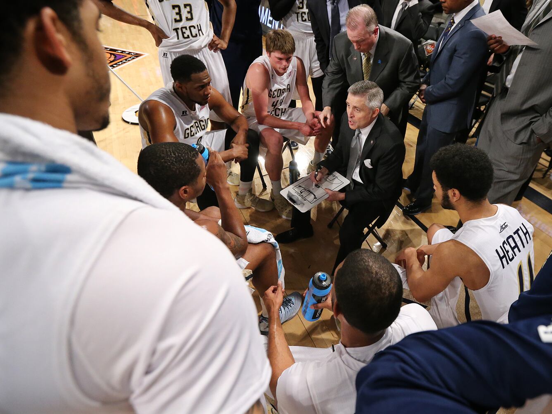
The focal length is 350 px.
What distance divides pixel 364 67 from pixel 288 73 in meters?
0.76

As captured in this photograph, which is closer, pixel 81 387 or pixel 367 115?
pixel 81 387

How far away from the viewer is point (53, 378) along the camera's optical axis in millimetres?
461

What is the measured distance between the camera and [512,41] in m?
2.72

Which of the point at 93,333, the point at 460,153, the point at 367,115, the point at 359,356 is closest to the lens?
the point at 93,333

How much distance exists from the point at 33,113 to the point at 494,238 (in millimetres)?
2098

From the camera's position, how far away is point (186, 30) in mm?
3483

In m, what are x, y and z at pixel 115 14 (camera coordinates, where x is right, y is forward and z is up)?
(-1.57, 3.42, 1.88)

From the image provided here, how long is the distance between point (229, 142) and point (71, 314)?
3228 mm

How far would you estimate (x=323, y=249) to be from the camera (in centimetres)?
324

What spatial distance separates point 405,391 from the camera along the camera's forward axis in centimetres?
69

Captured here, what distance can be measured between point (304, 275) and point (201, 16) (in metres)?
2.77

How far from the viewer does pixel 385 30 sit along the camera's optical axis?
337 cm

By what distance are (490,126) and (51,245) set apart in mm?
3580

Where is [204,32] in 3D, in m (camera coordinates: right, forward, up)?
(-0.74, 3.64, 1.82)

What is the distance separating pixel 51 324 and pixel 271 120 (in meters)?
3.19

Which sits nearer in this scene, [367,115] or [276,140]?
[367,115]

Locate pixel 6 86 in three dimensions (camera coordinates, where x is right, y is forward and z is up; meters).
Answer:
(-0.37, 0.48, 0.17)

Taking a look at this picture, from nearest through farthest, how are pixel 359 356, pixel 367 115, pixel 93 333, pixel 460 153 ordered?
pixel 93 333
pixel 359 356
pixel 460 153
pixel 367 115

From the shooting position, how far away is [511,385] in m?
0.66

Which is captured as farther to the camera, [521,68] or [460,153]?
[521,68]

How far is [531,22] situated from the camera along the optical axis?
2.89m

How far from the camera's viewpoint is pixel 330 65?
12.6 ft
